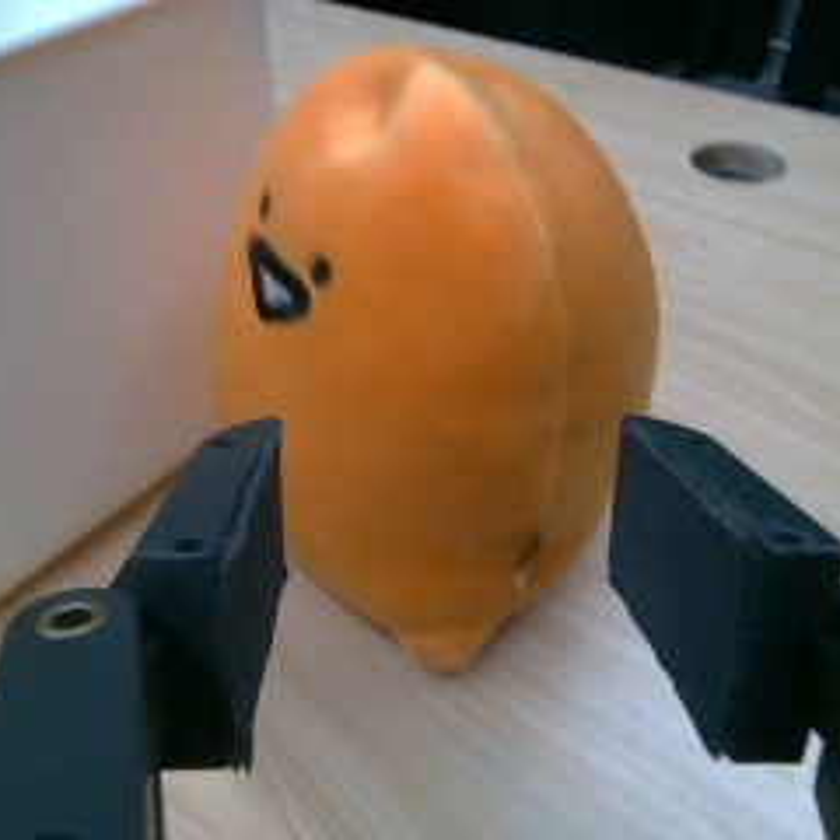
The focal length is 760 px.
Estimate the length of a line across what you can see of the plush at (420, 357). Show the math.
Real size ≈ 13.2 cm
Endpoints: (328, 590), (529, 87)
Apparent size = sqrt((529 - 328)^2 + (590 - 87)^2) = 542 px
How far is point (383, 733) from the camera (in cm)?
20.1
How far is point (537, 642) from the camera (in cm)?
21.7
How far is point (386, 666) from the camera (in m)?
0.214
